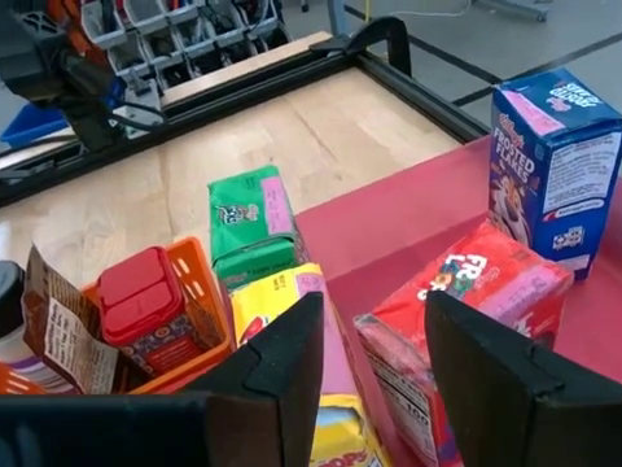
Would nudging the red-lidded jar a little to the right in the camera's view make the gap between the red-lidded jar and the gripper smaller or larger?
smaller
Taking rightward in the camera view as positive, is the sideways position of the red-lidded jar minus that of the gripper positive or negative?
negative
